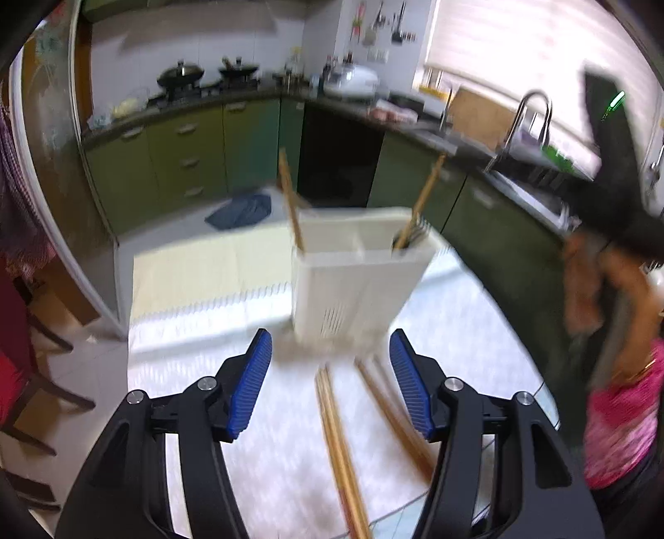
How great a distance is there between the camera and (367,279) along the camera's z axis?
0.24 metres

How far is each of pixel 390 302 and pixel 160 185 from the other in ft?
5.30

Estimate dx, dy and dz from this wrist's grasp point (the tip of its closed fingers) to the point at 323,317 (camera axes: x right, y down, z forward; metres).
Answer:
(-0.007, 0.016, 0.153)

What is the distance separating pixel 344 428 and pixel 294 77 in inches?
82.24

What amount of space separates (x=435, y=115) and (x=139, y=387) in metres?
1.71

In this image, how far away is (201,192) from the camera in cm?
153.2

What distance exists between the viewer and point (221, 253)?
0.42 meters

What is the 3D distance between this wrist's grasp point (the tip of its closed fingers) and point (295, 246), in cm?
10.7

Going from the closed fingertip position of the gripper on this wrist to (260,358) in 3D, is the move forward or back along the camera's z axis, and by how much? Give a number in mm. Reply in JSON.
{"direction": "back", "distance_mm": 26}

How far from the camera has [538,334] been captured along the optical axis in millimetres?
707

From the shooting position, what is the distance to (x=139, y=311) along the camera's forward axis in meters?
0.31

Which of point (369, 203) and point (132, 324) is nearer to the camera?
point (132, 324)

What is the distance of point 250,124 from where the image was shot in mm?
1406

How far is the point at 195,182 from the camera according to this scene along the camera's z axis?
4.749ft

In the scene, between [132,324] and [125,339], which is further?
[125,339]

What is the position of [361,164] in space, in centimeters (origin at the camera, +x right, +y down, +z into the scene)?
(15.1, -52.0, 114.9)

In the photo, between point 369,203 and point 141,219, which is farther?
point 141,219

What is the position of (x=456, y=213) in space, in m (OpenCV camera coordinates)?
(0.476, -0.220, 0.857)

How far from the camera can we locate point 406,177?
97.5 centimetres

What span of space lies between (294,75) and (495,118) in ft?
4.70

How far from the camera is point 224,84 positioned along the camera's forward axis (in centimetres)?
130.1

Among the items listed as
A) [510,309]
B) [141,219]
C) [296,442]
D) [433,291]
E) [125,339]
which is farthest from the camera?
[141,219]

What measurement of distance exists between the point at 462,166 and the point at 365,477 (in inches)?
12.88

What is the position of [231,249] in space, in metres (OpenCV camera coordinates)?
(-0.173, -0.040, 0.426)

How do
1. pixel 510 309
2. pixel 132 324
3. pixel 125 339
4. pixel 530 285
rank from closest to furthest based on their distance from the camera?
1. pixel 132 324
2. pixel 530 285
3. pixel 510 309
4. pixel 125 339

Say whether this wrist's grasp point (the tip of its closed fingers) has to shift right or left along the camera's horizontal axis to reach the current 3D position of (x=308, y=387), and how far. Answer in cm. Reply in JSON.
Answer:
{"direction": "left", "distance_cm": 2.6}

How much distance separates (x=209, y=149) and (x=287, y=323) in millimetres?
1490
